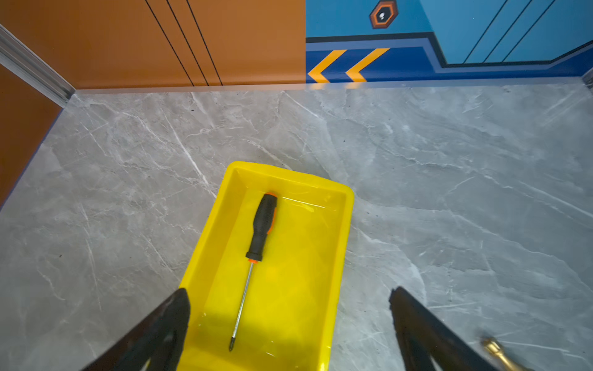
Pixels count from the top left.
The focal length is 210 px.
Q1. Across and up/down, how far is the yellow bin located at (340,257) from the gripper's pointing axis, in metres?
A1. right: 0.059, down: 0.093

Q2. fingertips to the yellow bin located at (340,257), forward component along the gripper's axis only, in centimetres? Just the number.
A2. 11.4

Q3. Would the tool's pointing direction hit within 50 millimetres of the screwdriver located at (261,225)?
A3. No

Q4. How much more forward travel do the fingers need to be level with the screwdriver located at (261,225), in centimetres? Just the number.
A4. 18.4

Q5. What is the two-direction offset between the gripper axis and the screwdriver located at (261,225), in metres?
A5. left: 0.040, down: 0.105

